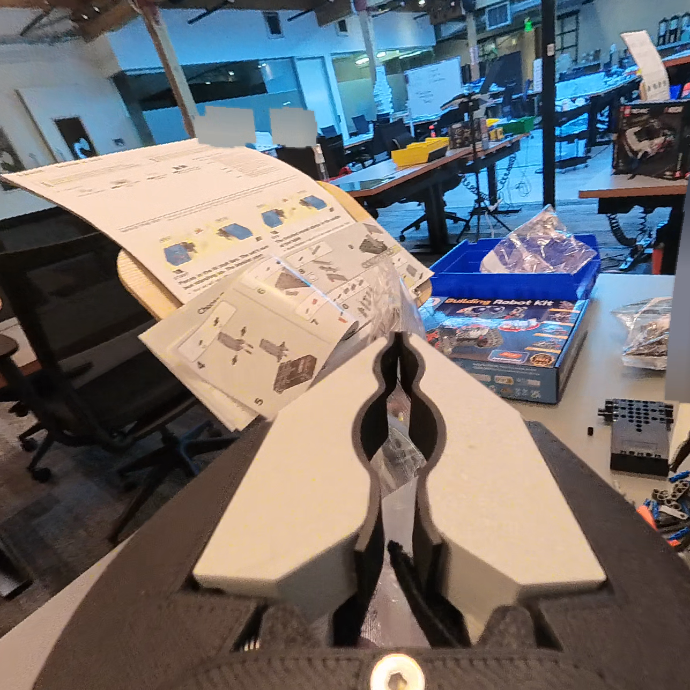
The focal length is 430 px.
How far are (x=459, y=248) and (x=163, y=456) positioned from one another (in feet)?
4.630

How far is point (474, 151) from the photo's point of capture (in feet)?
10.434

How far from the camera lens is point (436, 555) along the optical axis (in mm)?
65

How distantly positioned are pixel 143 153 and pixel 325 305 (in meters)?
0.381

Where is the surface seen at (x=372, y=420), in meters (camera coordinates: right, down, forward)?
(0.007, 0.018, 0.100)

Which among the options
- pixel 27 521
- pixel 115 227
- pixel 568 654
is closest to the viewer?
pixel 568 654

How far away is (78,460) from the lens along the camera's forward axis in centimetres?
222.4

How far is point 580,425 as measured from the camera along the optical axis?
0.509 meters

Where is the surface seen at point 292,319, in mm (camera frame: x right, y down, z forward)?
(-47, -22, 446)

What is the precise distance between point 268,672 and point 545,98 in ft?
6.319

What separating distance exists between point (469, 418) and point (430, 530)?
3.1 centimetres

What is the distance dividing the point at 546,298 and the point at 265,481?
746 mm

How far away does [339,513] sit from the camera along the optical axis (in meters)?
0.072

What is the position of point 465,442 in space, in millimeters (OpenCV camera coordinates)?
(25, 21, 85)

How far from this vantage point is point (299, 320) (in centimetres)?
44.6

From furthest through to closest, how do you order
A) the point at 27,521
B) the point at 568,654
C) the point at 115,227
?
1. the point at 27,521
2. the point at 115,227
3. the point at 568,654

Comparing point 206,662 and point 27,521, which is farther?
point 27,521

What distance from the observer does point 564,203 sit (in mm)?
4127

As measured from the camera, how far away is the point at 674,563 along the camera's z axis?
5.7cm

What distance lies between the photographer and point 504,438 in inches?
3.35

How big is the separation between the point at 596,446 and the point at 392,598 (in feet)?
1.046

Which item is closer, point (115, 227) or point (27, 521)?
point (115, 227)

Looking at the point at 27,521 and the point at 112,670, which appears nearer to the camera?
the point at 112,670
